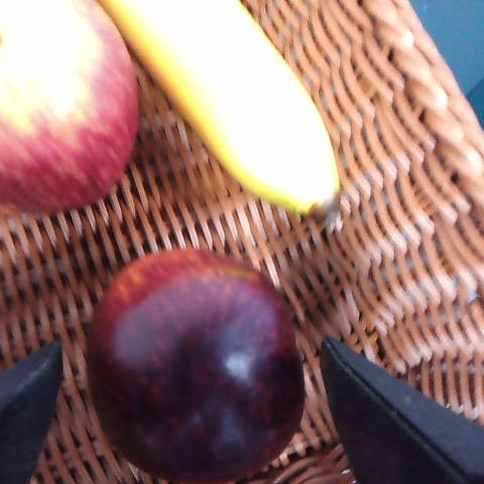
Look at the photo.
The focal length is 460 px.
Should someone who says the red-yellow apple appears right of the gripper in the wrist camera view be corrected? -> yes
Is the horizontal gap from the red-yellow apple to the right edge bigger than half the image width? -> yes
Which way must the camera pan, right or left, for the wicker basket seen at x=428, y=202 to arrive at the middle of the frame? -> right
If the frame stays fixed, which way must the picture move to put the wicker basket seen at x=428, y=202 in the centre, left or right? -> left
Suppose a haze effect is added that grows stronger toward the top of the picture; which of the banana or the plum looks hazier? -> the banana
